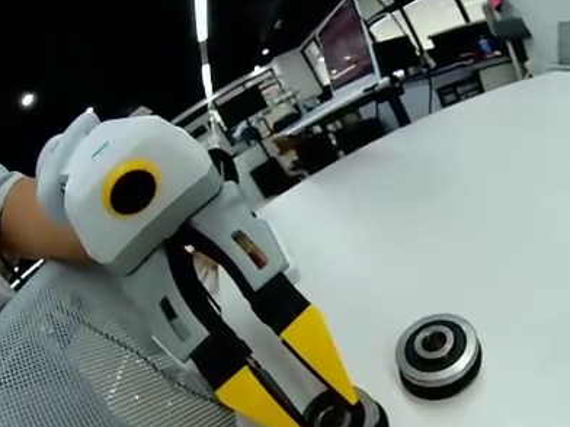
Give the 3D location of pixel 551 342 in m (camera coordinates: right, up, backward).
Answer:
(0.127, -0.056, -0.097)

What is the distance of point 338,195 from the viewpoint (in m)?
0.428

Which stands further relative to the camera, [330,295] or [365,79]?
[365,79]

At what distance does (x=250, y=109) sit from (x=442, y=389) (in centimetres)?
341.4

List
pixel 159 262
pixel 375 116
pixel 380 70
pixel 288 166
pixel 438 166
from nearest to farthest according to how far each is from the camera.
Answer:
pixel 159 262, pixel 438 166, pixel 380 70, pixel 375 116, pixel 288 166

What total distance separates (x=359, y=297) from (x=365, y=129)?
2172 mm

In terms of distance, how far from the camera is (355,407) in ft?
0.379

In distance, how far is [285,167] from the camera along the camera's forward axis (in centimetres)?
346.6

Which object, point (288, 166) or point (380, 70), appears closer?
point (380, 70)

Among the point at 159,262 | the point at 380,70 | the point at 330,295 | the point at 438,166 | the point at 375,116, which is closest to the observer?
the point at 159,262

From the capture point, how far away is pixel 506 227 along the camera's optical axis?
186 mm

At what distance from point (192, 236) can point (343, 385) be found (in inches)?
4.27

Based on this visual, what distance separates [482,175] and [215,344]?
0.292 meters

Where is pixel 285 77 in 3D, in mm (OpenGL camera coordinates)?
(-87, 2205, -4648)

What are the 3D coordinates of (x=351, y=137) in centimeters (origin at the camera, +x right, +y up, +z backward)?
(48.8, 61.1, -233.3)

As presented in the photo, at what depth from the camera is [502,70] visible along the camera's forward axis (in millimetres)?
1632

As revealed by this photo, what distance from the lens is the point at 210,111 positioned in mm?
4536

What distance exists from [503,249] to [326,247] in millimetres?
174

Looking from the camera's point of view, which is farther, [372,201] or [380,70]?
[380,70]

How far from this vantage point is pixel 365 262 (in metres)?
0.246

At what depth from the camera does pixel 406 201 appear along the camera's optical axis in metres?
0.303

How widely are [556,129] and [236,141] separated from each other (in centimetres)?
354.5

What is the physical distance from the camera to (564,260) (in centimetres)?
13.0
